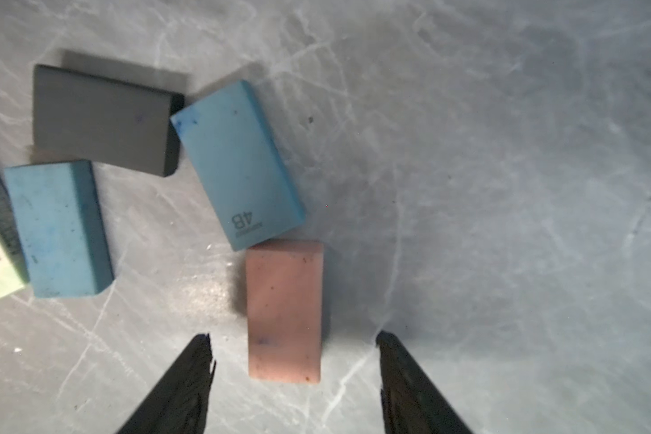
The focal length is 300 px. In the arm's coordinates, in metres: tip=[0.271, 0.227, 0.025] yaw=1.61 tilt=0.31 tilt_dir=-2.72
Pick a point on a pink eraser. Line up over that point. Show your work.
Pink eraser: pixel (283, 312)
Spot straight below the gripper: (298, 342)
Offset right in the image ≈ -0.005 m
Offset up in the image ≈ 0.009 m
Image right, in the arm's axes = (cos(yaw), sin(yaw)) = (cos(1.61), sin(1.61)) = (-0.039, 0.999)
Image up, in the arm's axes = (-sin(yaw), cos(yaw)) = (-0.999, -0.039)
Move = offset right · image right + offset up · image up = -0.005 · (-0.039, 0.999) + 0.009 · (-0.999, -0.039) = (-0.009, -0.005) m
Target = tip + move = (0.271, 0.227) + (-0.009, -0.005) = (0.262, 0.222) m
Distance to move = √((-0.009)² + (-0.005)²) = 0.010 m
Lined up before the move (within 0.02 m)? 0.010 < 0.02, so yes
